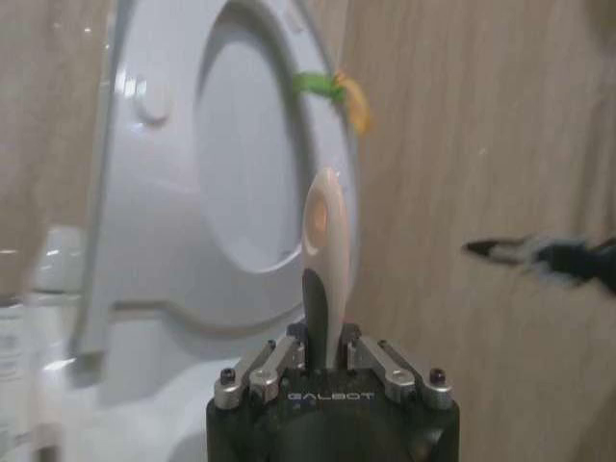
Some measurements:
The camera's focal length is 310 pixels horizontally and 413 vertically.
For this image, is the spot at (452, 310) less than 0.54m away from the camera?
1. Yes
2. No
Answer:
2
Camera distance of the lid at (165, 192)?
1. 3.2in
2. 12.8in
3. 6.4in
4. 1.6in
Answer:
2
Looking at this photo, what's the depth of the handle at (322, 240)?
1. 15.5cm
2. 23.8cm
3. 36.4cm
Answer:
1
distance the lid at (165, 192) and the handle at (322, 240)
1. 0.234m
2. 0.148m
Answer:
1
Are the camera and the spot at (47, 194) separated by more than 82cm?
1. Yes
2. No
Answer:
2
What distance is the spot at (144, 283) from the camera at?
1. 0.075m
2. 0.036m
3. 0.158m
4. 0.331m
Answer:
4
